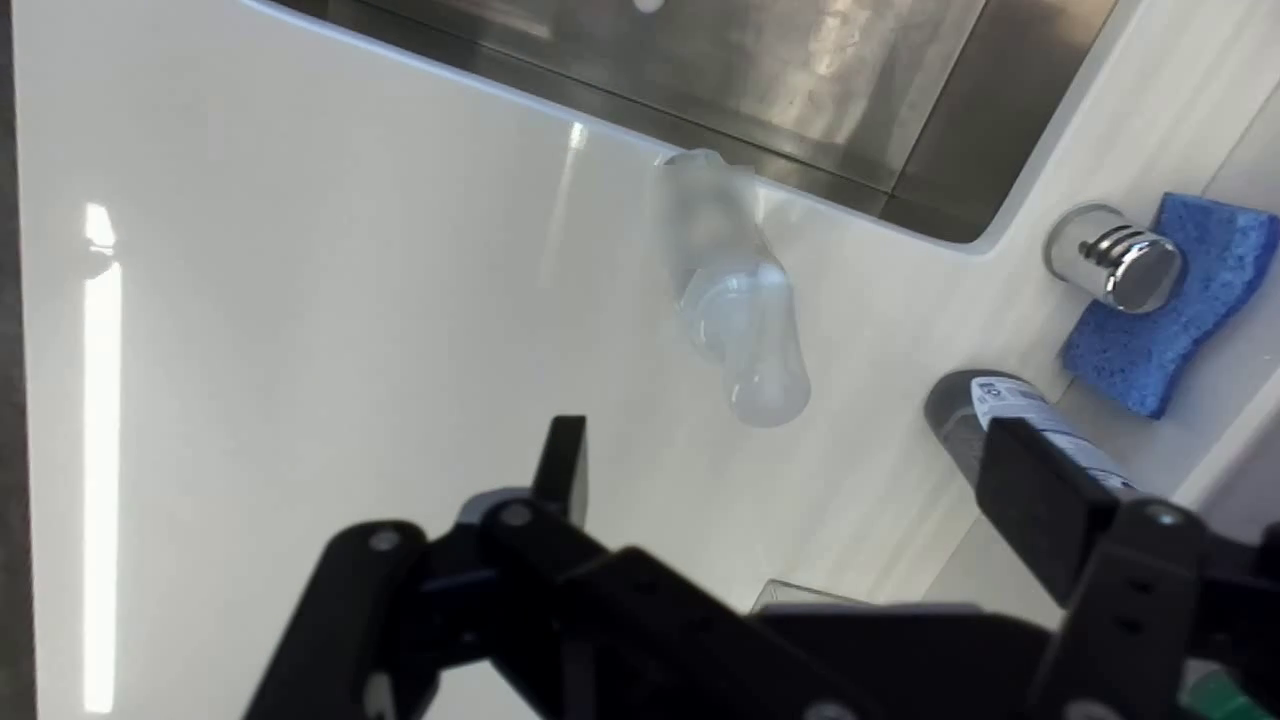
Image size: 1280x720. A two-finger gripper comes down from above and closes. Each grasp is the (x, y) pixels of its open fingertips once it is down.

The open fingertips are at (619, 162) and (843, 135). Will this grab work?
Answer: No

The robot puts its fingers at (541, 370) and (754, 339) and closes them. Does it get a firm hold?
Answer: No

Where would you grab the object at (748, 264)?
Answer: [[657, 334], [822, 306]]

